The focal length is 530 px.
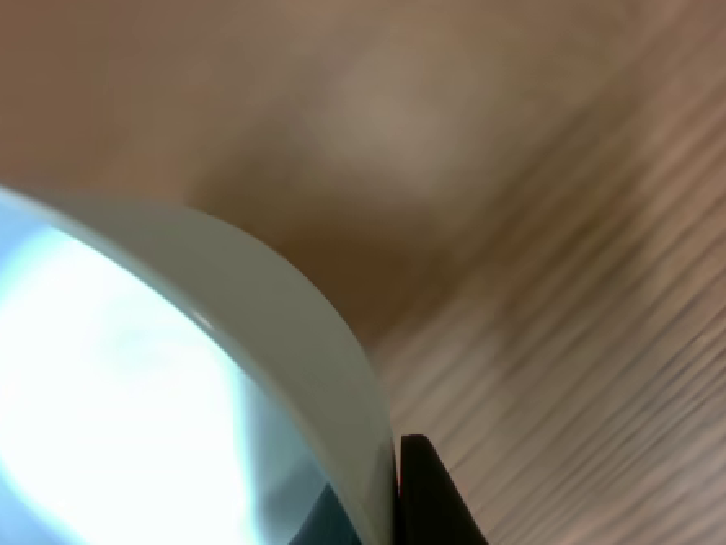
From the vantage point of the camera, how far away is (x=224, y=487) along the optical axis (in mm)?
120

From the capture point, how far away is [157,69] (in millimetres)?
212

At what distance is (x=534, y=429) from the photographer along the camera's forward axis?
210 mm

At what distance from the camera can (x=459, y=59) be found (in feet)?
0.625

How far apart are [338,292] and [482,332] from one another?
0.194ft

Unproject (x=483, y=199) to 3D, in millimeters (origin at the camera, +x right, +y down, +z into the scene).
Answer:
(46, -27, 198)

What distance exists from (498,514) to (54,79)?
10.13 inches

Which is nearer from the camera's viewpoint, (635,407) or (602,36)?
(602,36)

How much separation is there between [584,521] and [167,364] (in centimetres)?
18.6

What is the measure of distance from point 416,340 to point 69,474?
0.415 ft

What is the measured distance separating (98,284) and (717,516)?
0.771 feet

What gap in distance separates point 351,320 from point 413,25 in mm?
114

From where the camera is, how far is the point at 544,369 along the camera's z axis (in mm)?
205

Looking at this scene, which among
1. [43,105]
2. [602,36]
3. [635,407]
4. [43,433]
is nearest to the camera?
[43,433]

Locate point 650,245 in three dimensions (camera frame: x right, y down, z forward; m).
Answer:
(0.106, -0.010, 0.190)

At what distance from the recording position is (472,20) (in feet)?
0.615

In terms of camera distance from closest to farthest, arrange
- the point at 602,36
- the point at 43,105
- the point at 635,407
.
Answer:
the point at 602,36 → the point at 635,407 → the point at 43,105

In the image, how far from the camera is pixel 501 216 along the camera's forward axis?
0.198 metres

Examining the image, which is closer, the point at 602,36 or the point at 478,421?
the point at 602,36

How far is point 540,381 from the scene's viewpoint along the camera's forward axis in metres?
0.206

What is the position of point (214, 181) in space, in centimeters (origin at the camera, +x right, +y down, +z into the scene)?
(-5.9, -3.7, 21.6)

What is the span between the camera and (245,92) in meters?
0.207

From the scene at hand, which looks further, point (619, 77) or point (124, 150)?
point (124, 150)
